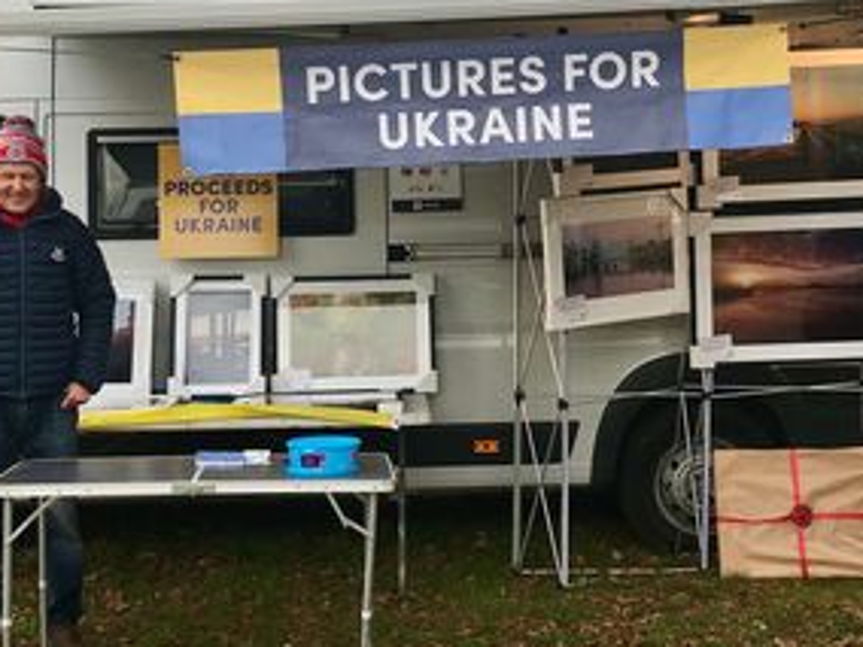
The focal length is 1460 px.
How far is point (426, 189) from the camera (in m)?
6.414
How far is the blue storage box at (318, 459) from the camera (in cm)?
488.3
